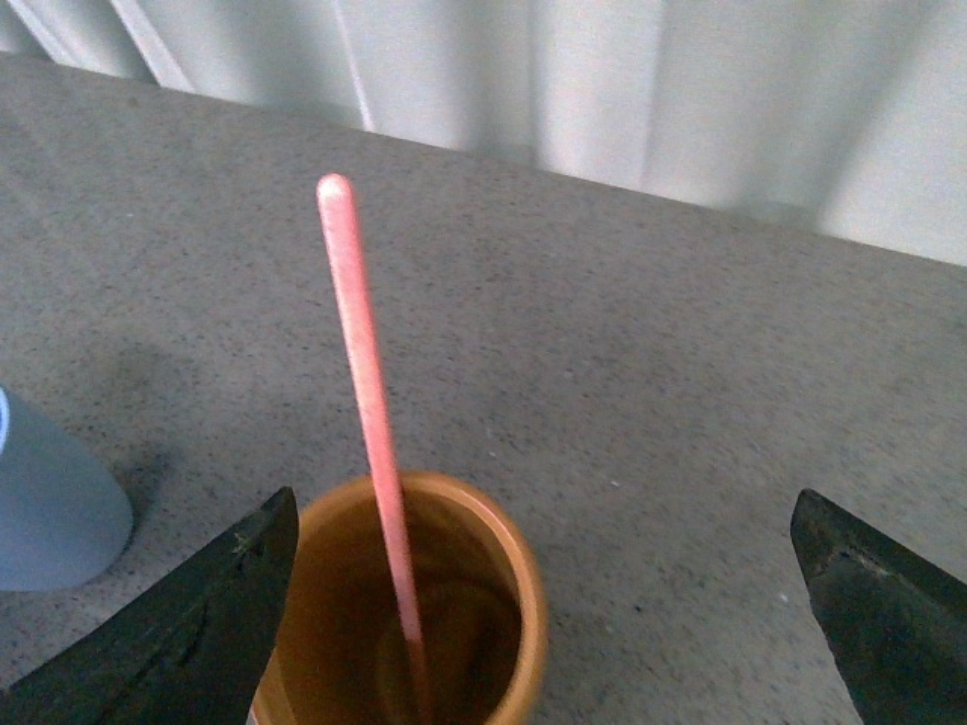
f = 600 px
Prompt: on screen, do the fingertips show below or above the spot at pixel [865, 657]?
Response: above

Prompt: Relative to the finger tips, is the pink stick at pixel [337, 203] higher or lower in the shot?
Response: higher

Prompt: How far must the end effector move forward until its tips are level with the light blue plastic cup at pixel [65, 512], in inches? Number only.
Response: 4.4

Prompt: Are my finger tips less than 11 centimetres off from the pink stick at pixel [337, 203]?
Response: yes

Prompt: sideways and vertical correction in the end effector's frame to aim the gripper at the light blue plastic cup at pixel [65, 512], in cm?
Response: left 18.7, down 11.0

